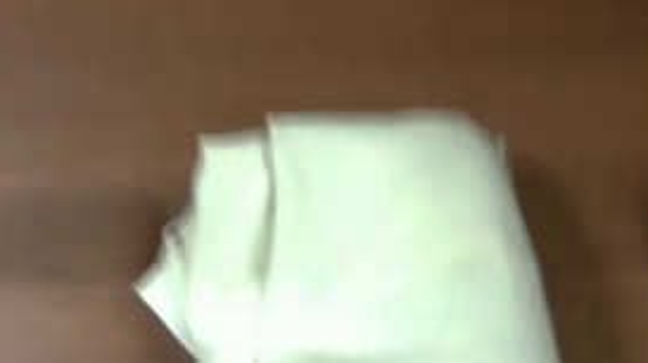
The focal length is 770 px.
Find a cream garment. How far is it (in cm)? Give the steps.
Pixel: (345, 290)
Edges: (172, 329), (549, 329)
Apparent size = 549 - 172 = 377 px
Real size ~ 14.9 cm
Distance = focal length * real size / apparent size = 770 * 14.9 / 377 = 30.4 cm
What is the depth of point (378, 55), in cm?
41.5
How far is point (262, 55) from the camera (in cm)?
42.5
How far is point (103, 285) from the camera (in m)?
0.37
